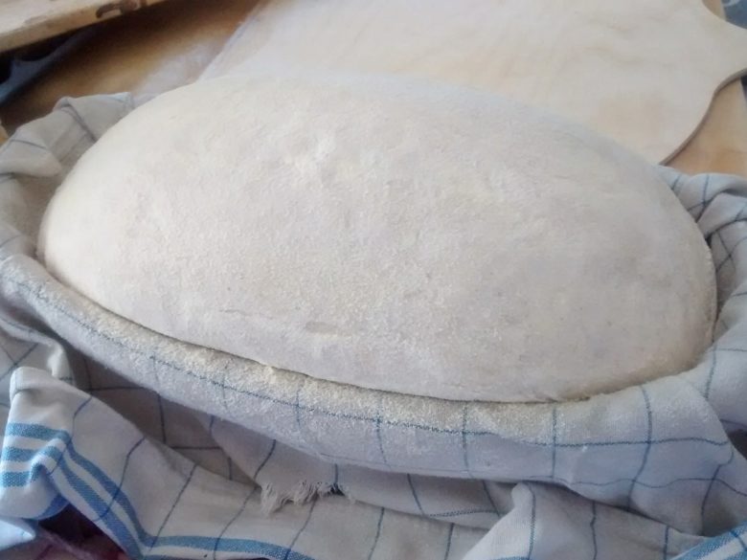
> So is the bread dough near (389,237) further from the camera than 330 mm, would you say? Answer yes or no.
Yes.
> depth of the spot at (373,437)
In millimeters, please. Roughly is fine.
Approximately 533 mm.
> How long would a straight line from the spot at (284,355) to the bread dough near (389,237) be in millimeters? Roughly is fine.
That's roughly 72 mm.
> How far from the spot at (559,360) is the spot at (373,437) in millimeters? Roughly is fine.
Roughly 91 mm.
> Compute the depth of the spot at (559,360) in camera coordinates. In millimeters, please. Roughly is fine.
Looks like 514 mm.
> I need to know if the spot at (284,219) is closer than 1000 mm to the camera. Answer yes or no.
Yes.
